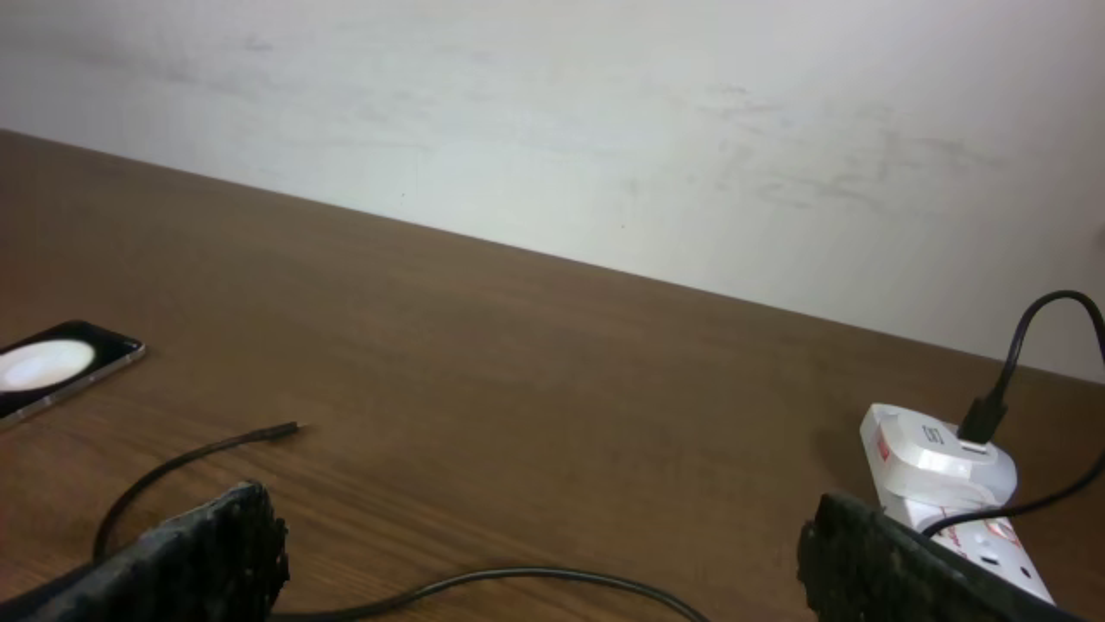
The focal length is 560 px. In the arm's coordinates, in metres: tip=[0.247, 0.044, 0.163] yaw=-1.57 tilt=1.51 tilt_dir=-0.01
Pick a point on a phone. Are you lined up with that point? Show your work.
Phone: at (52, 363)
Where the gripper would land if lowered straight down: below the image
Gap right in the image ≈ -0.312 m
Gap up in the image ≈ 0.239 m
Image right, in the arm's axes = (cos(yaw), sin(yaw)) = (cos(-1.57), sin(-1.57)) = (0.001, -1.000)
Image up, in the arm's axes = (-sin(yaw), cos(yaw)) = (1.000, 0.001)
Move = gap right · image right + gap up · image up = -0.312 · (0.001, -1.000) + 0.239 · (1.000, 0.001) = (0.239, 0.312) m
Target = tip + move = (0.247, 0.044) + (0.239, 0.312) = (0.486, 0.356) m
Distance to move = √(0.239² + 0.312²) = 0.393 m
Lined up (within 0.02 m)? 0.393 ≥ 0.02, so no
